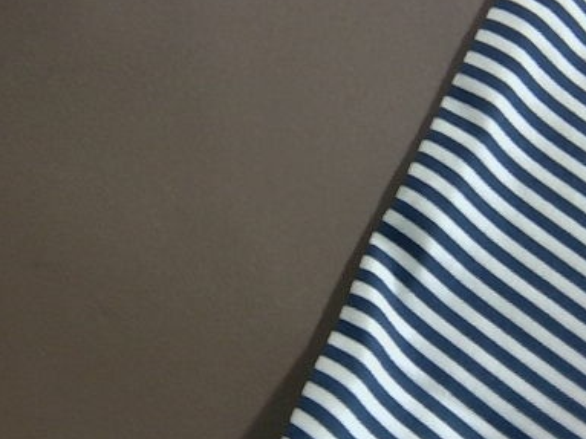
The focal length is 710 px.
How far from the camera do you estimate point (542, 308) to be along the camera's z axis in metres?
0.170

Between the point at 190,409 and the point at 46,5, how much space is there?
105 mm

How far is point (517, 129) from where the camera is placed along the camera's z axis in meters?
0.173

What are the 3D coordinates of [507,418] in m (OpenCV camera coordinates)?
(0.048, 0.044, 0.166)

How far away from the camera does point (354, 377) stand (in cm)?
16.4

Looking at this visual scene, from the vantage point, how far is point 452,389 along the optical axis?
0.166m

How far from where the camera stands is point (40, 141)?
0.169 m

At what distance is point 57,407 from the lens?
0.163 metres

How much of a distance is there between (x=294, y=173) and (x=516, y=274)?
0.056m

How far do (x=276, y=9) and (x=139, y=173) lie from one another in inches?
2.09

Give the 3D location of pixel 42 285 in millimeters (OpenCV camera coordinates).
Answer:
(-59, 16, 166)

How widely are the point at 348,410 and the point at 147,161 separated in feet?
0.242

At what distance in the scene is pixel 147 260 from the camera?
167 millimetres

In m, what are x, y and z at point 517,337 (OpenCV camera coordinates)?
(0.051, 0.027, 0.169)

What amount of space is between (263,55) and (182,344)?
2.84 inches

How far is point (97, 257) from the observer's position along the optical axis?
0.167 m

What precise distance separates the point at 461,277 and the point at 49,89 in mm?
109

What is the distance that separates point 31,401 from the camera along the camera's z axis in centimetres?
16.3
